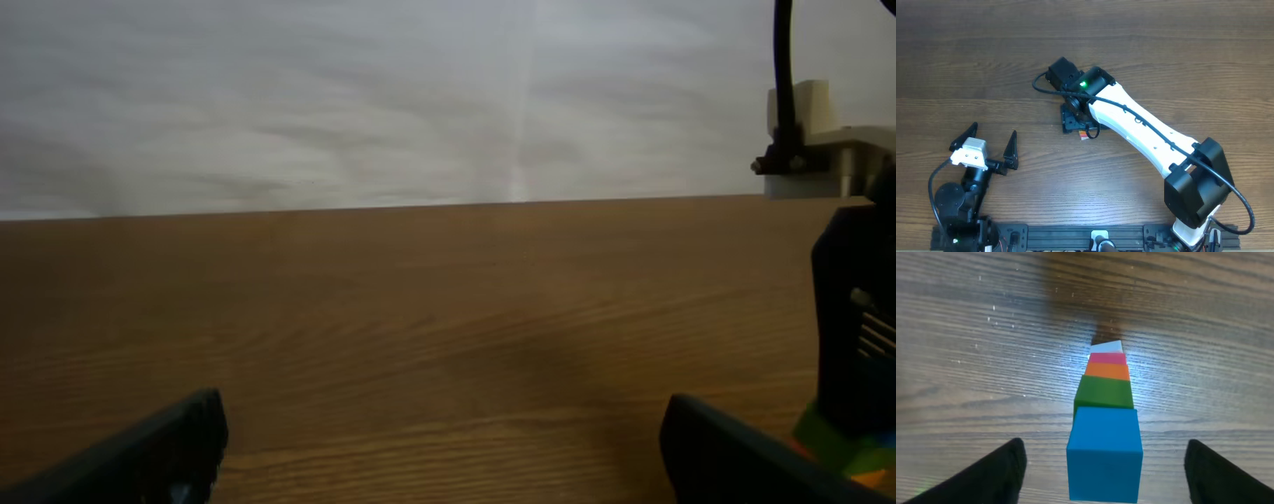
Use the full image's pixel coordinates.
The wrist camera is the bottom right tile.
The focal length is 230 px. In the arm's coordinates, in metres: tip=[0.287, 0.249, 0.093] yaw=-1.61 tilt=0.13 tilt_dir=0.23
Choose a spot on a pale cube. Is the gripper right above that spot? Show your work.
Pale cube: at (1108, 346)
Spot straight below the gripper: (1104, 450)
Offset right in the picture ≈ -0.003 m
Offset up in the picture ≈ 0.022 m
Picture right, in the arm's axes = (cos(yaw), sin(yaw)) = (cos(-1.61), sin(-1.61)) = (-0.039, -0.999)
Picture up, in the arm's axes = (-sin(yaw), cos(yaw)) = (0.999, -0.039)
Move = offset right * picture right + offset up * picture up = -0.003 * (-0.039, -0.999) + 0.022 * (0.999, -0.039) = (0.022, 0.002) m
New position = tip + move = (0.287, 0.249) + (0.022, 0.002) = (0.309, 0.251) m
Distance to move = sqrt(0.022^2 + 0.002^2) = 0.022 m
Lined up (within 0.02 m)? 0.022 >= 0.02, so no
